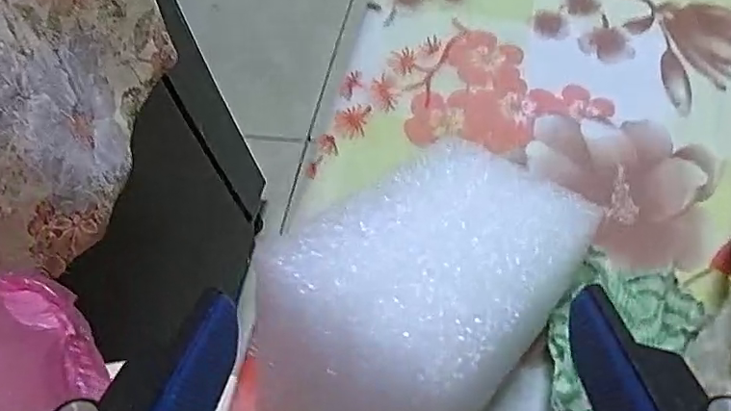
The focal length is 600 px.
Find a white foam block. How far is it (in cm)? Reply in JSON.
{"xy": [398, 304], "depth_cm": 11.8}
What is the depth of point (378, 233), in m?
0.13
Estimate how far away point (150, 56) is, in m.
0.49
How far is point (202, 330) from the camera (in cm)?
9.9
